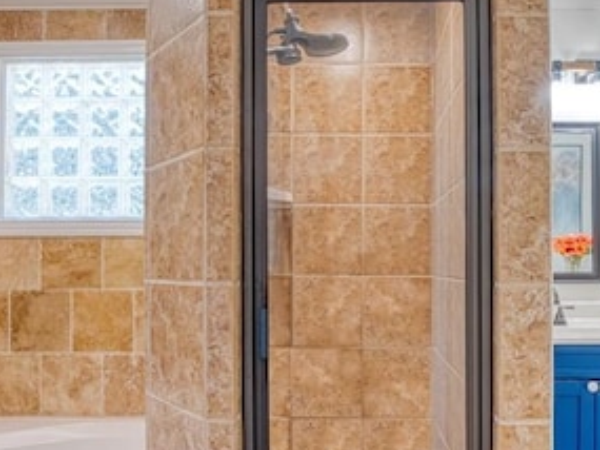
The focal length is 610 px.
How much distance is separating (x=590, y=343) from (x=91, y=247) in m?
2.30

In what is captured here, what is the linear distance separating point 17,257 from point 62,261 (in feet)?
0.69

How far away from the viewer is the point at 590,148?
2.88m

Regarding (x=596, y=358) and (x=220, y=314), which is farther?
(x=596, y=358)

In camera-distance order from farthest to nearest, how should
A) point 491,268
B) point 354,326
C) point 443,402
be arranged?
point 354,326, point 443,402, point 491,268

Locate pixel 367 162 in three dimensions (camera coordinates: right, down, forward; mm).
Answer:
(300, -256, 2631)

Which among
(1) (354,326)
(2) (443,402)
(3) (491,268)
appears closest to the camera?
(3) (491,268)

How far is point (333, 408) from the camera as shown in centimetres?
260

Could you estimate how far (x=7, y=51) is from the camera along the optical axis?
10.7 ft

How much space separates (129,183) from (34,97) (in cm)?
62

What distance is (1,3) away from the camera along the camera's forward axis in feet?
10.7

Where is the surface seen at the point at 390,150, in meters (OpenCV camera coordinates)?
(0.40, -0.31, 2.62)

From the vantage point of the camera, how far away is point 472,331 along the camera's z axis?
5.04 feet

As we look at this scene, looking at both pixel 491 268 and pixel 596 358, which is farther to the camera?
pixel 596 358

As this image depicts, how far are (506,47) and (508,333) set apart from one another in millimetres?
716

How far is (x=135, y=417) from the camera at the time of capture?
2.96 meters

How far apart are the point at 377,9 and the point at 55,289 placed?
6.76ft

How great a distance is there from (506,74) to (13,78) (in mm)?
2574

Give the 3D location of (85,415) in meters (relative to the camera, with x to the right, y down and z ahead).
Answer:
(-0.99, 0.91, 3.00)

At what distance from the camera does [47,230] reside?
3.12 m

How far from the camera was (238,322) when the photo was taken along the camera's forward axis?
5.23ft

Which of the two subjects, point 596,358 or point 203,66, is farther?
point 596,358

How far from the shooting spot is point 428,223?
2.45 meters
